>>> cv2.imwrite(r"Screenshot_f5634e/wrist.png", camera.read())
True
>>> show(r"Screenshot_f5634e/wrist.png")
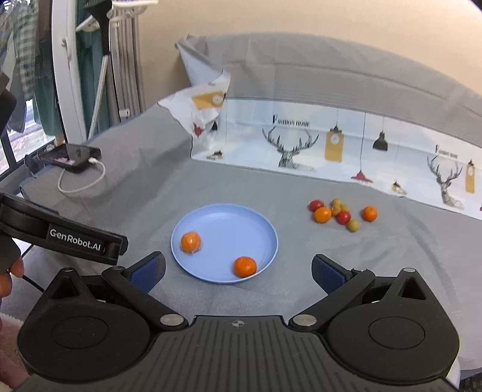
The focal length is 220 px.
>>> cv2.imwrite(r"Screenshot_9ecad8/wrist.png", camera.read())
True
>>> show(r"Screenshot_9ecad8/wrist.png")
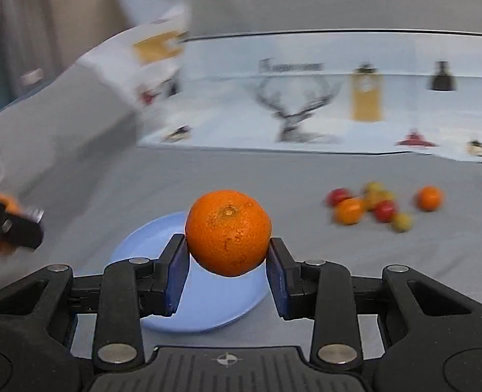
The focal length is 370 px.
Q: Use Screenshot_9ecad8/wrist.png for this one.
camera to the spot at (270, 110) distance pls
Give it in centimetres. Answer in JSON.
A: {"value_cm": 75.7}
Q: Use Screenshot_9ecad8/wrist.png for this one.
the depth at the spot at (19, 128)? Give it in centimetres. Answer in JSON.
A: {"value_cm": 46.2}
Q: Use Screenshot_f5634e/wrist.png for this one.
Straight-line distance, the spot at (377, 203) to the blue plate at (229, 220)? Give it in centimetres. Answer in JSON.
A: {"value_cm": 39.3}
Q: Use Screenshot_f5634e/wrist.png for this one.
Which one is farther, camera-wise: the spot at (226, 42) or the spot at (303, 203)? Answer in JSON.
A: {"value": "spot at (226, 42)"}
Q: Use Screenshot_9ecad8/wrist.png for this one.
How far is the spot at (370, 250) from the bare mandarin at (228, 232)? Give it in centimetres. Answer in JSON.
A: {"value_cm": 36.6}
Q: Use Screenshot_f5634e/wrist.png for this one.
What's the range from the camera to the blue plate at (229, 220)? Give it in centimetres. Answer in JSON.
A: {"value_cm": 45.9}
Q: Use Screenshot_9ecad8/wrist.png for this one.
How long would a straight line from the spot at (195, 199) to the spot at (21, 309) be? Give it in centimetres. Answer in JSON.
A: {"value_cm": 49.3}
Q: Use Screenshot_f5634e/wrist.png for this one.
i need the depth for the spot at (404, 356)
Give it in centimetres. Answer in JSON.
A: {"value_cm": 3.4}
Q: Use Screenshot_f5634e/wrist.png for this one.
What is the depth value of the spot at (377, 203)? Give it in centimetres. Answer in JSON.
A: {"value_cm": 51.8}
